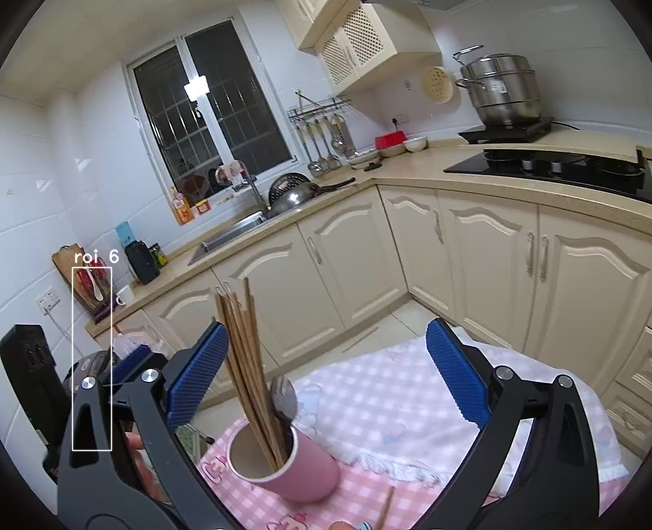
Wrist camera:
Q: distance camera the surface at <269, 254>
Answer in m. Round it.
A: approximately 1.1 m
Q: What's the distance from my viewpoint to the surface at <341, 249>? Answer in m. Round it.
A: approximately 1.2 m
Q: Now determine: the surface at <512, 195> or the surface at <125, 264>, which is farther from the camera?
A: the surface at <125, 264>
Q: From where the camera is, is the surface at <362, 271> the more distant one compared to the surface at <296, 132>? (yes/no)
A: no
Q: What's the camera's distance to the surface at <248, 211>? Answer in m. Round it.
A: approximately 1.6 m
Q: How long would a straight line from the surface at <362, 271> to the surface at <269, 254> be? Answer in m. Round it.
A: approximately 0.5 m
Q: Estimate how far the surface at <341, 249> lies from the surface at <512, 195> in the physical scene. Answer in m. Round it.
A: approximately 0.8 m
